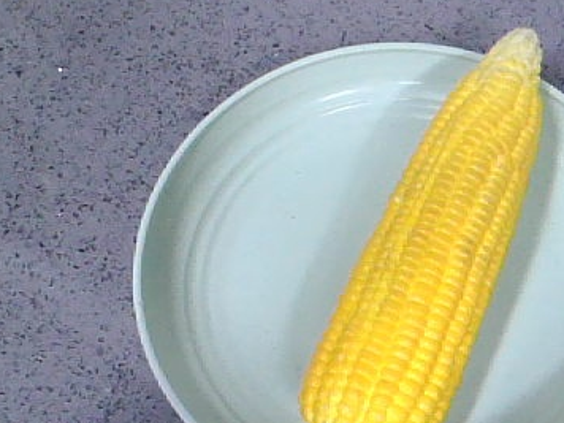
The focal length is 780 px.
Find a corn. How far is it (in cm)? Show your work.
Pixel: (390, 357)
Endpoints: (382, 221), (498, 271)
Size in the image = sqrt((498 - 382)^2 + (271 - 221)^2) = 126 px
True size ≈ 4.5 cm
Distance from the camera = focal length * true size / size in the image = 780 * 4.5 / 126 = 27.9 cm
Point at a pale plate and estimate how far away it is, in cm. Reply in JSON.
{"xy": [266, 201], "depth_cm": 32.3}
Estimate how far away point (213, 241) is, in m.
0.31
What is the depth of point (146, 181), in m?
0.34
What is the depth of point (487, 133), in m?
0.28
